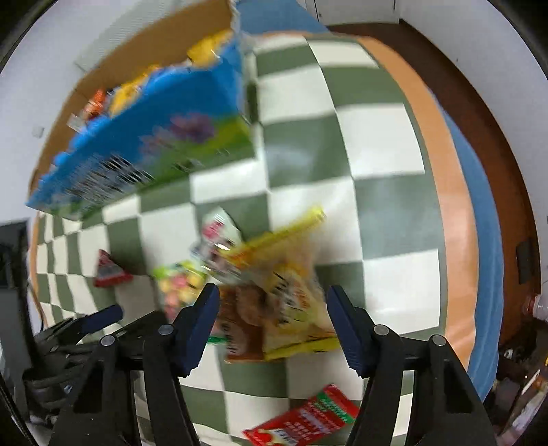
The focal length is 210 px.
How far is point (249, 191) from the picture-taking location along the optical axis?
194mm

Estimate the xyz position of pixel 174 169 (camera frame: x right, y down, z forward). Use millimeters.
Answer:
(-96, -60, 183)

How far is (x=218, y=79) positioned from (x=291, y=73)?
14.4 centimetres

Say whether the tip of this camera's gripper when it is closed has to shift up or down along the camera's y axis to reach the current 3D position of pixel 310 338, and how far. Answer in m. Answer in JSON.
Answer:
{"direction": "down", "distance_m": 0.048}

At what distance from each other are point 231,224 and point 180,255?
6.9 centimetres

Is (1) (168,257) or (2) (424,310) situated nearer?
(2) (424,310)

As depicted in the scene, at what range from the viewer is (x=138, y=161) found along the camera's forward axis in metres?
0.15

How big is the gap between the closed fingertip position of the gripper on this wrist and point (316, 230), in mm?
65

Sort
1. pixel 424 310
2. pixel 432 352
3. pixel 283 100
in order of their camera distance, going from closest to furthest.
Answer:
1. pixel 432 352
2. pixel 424 310
3. pixel 283 100

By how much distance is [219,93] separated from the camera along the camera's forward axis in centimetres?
10.7

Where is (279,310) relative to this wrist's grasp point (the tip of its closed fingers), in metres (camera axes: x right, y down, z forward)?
(0.004, 0.021, 0.019)

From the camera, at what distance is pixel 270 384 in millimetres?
183

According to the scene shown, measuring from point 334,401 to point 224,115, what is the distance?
0.28m

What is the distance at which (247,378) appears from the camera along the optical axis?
188mm

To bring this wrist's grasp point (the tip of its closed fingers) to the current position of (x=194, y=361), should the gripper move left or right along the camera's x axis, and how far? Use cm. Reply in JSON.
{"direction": "left", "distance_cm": 3.2}

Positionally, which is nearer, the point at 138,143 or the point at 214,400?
the point at 138,143

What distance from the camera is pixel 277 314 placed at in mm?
152

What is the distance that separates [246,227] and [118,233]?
177mm

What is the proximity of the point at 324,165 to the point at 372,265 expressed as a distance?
98mm

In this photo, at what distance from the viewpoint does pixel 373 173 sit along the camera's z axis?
0.17 m

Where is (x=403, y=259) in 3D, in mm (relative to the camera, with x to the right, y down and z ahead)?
(114, 24, 158)

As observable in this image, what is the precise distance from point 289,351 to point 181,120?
195 millimetres

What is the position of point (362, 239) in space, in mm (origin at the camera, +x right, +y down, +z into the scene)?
(75, 6, 168)

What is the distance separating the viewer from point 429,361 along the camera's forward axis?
4.9 centimetres

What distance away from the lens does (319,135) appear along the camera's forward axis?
0.18 metres

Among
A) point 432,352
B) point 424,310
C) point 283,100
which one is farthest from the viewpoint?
point 283,100
